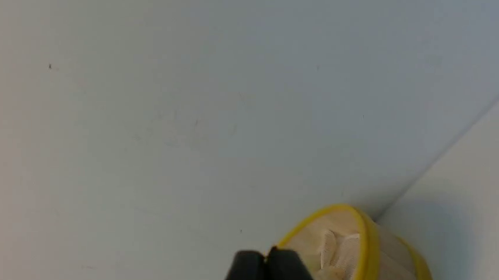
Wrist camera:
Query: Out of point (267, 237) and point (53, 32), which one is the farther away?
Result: point (267, 237)
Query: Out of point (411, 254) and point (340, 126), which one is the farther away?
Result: point (340, 126)
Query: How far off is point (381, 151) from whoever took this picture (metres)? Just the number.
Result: 0.579
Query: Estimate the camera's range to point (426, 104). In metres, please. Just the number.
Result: 0.553
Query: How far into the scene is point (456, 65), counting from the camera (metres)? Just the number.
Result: 0.534
